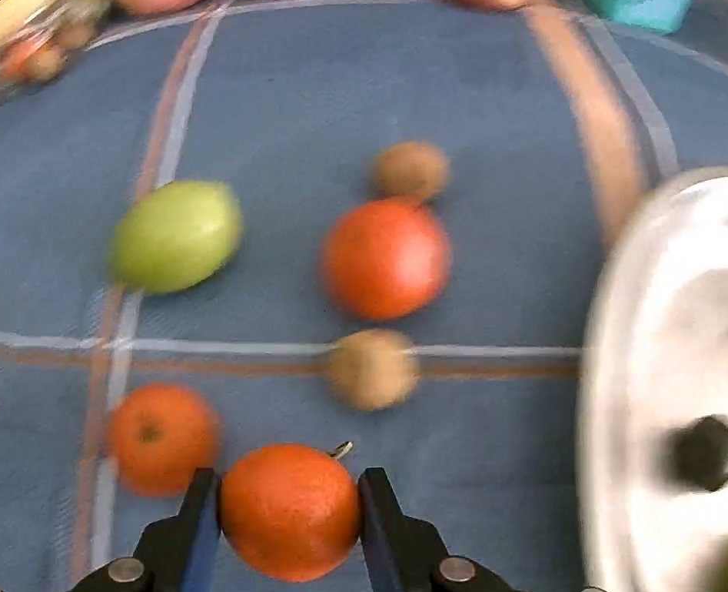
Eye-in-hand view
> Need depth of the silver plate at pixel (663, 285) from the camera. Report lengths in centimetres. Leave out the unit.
15.5
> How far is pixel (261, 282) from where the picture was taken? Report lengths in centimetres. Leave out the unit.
16.7
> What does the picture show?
A gripper holds a small orange citrus fruit over a blue cloth with striped lines, with other fruit, brown walnut-like balls and a silver plate around it.
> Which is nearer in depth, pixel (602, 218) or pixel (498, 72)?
pixel (602, 218)
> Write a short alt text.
Gripper grasping an orange fruit above a table with a blue striped cloth.
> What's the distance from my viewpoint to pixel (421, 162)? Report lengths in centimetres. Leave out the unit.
16.6
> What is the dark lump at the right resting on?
It is on the silver plate.
